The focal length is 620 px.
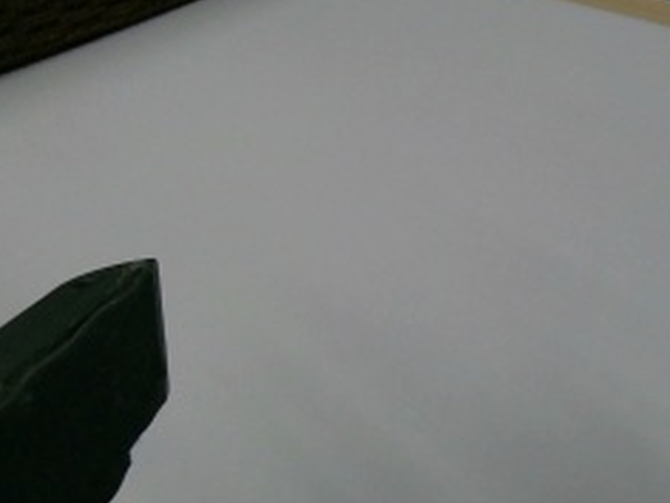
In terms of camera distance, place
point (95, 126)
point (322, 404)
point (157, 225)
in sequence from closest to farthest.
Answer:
point (322, 404) → point (157, 225) → point (95, 126)

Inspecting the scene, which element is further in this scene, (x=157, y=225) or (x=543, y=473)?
(x=157, y=225)

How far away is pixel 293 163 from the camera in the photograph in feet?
1.02

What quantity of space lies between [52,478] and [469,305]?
0.596 feet

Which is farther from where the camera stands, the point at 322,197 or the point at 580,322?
the point at 322,197

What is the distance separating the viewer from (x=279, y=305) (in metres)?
0.24

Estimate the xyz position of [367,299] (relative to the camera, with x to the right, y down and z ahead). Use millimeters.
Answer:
(13, 19, 242)

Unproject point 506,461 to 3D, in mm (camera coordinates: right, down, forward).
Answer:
(53, 64, 186)

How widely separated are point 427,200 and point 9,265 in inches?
7.25

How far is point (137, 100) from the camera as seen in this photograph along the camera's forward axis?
1.240ft

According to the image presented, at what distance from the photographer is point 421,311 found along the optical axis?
0.23 m

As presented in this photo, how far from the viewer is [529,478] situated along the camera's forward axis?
7.13 inches

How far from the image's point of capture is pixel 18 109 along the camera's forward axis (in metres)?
0.39

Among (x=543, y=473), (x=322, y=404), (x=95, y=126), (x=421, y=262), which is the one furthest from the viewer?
(x=95, y=126)

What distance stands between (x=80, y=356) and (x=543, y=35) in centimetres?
38.2

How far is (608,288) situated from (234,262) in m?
0.15

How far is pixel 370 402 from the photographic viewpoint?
20.8 cm

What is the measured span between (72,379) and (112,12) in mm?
426

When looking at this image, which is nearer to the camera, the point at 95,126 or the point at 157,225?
the point at 157,225

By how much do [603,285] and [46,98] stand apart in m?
0.34

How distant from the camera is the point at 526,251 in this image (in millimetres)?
249

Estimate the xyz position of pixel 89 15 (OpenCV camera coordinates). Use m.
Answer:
(-0.164, -0.159, 0.430)

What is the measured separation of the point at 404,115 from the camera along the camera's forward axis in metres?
0.33
